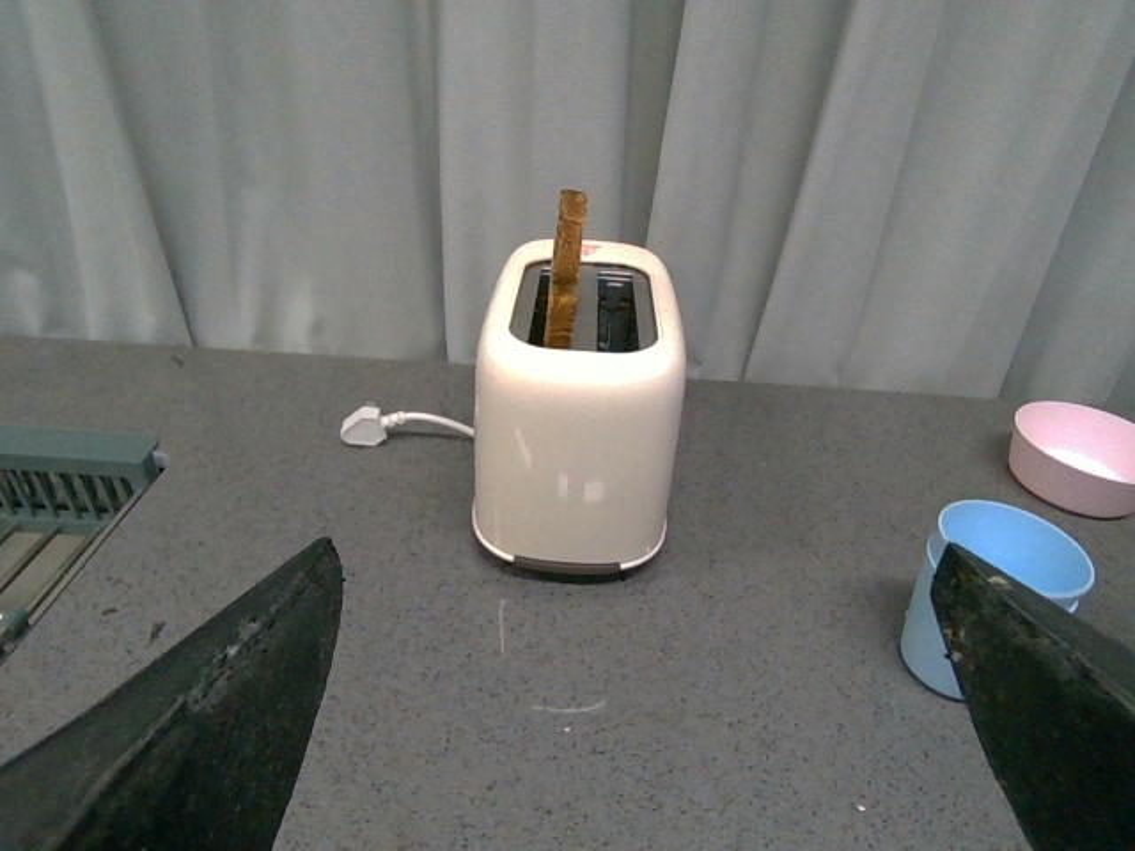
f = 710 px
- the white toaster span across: 12.3 cm
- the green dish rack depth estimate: 59.6 cm
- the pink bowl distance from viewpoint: 63.4 cm
